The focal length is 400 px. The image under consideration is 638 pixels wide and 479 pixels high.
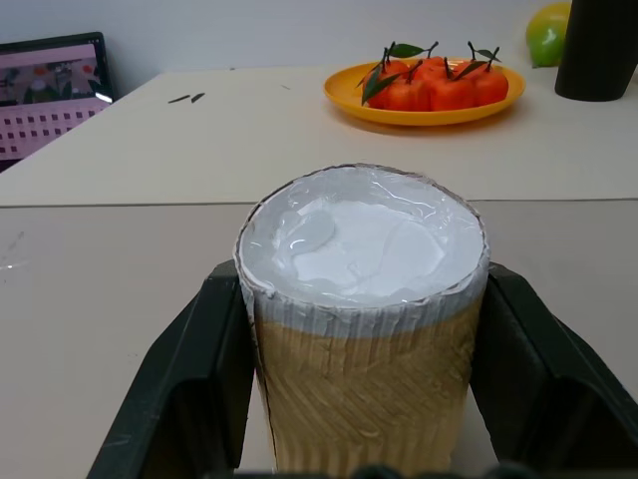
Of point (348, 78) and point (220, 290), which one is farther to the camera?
point (348, 78)

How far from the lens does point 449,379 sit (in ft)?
0.25

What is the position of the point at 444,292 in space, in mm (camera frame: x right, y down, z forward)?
(21, 9, 66)

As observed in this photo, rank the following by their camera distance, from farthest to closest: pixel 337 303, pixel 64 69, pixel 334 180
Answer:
pixel 64 69, pixel 334 180, pixel 337 303

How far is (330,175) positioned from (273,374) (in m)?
0.05

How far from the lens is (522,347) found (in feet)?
0.21

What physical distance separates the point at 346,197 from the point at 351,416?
0.05 metres

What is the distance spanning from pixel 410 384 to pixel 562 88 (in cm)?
43.1

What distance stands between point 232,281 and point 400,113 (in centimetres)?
28.1

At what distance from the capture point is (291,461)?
0.269 ft

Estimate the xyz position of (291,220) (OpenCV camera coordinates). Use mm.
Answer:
(-6, -5, 86)

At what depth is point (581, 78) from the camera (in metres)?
0.37

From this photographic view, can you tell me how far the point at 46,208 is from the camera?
0.28m

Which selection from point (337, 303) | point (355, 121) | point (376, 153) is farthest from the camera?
point (355, 121)

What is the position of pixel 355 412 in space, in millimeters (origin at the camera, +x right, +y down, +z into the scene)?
(7, 31, 71)

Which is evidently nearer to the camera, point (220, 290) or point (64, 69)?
point (220, 290)

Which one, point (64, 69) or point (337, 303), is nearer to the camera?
point (337, 303)

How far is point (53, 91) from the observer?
0.61 meters

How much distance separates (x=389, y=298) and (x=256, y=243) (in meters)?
0.03

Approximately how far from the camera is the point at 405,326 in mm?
65

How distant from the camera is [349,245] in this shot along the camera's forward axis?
7.9cm

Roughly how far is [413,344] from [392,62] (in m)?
0.40

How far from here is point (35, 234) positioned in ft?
0.82
